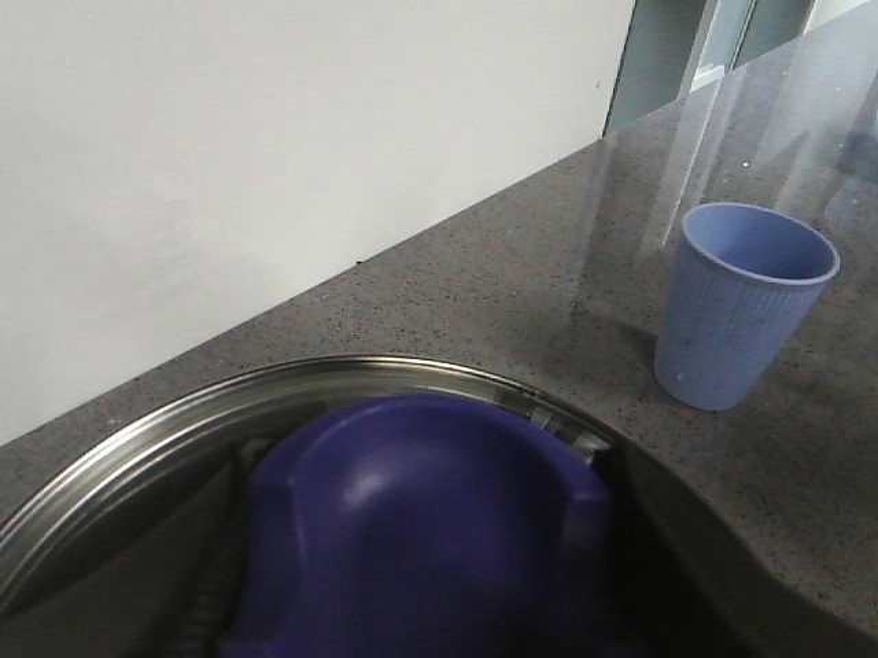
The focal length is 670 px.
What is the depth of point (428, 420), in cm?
12.5
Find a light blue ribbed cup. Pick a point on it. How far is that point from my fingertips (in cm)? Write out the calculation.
Where the fingertips would meet: at (437, 493), depth: about 11.6 cm
Light blue ribbed cup: at (755, 294), depth: about 35.3 cm
Ahead = object depth - fingertip depth = 35.3 - 11.6 = 23.7 cm
Right of the fingertips: about 16.4 cm
Down from the fingertips: about -3.7 cm
Total distance = sqrt(ahead^2 + right^2 + down^2) = sqrt(23.7^2 + 16.4^2 + (-3.7)^2) = 29.1 cm
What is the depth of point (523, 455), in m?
0.119
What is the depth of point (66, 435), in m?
0.351
